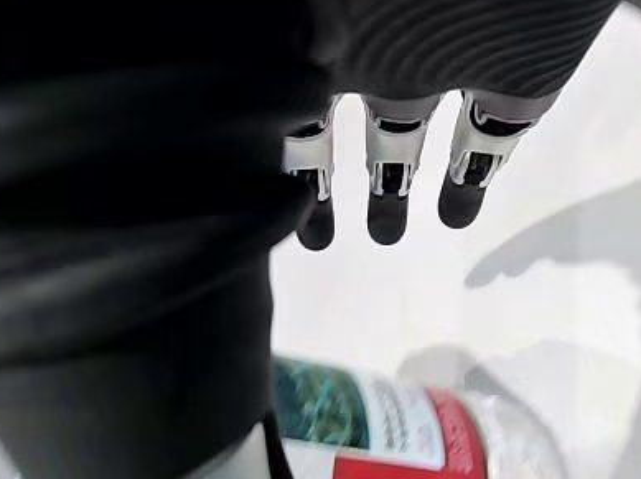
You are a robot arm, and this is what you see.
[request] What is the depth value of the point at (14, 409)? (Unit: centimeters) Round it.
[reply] I'd say 6 cm.
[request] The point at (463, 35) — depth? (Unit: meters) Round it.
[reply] The point at (463, 35) sits about 0.07 m away.
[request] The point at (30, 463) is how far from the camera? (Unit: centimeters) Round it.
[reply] I'd say 6 cm.
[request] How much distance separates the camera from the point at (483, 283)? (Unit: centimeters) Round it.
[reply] 22 cm.
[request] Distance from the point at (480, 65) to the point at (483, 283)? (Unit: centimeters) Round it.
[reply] It's about 16 cm.
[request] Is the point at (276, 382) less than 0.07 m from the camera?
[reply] Nope
